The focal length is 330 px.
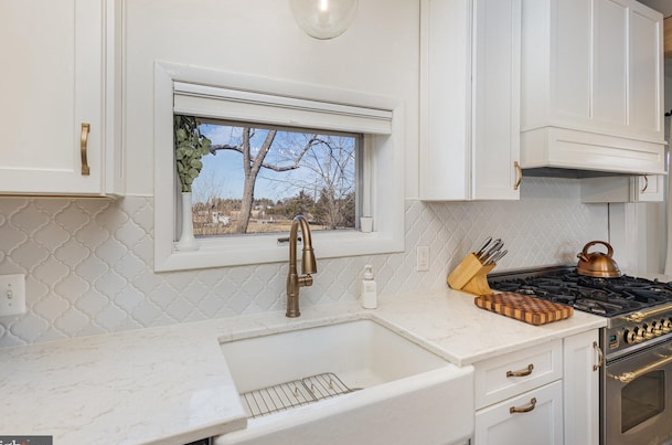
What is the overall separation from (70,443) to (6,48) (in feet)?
2.97

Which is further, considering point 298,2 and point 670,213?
point 670,213

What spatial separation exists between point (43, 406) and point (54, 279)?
1.66 feet

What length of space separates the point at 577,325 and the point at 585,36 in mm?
1440

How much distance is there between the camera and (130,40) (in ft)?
3.83

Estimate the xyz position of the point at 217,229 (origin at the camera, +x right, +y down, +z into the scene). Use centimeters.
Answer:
(-52, 3, 147)

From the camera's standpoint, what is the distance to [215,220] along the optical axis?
1.47 metres

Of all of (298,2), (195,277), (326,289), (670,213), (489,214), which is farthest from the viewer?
(670,213)

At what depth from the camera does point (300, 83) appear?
143 cm

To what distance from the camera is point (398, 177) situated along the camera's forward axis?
1.66 m

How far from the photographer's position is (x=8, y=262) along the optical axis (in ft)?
3.38

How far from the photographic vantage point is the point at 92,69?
87 centimetres

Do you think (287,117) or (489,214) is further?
(489,214)

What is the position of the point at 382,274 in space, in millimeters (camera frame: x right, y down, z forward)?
(227, 256, 1643)

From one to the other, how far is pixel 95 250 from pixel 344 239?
0.99 metres

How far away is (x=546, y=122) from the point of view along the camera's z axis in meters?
1.58

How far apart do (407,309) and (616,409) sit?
898 millimetres

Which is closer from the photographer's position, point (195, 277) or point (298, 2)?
point (298, 2)

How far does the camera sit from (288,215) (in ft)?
5.31

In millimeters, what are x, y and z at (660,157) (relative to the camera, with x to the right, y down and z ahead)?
(1955, -392, 2056)

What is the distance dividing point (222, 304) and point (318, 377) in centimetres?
48

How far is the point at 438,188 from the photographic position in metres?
1.61

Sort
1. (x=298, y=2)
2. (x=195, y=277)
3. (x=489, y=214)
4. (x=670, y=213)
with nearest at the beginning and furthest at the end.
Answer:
(x=298, y=2) → (x=195, y=277) → (x=489, y=214) → (x=670, y=213)
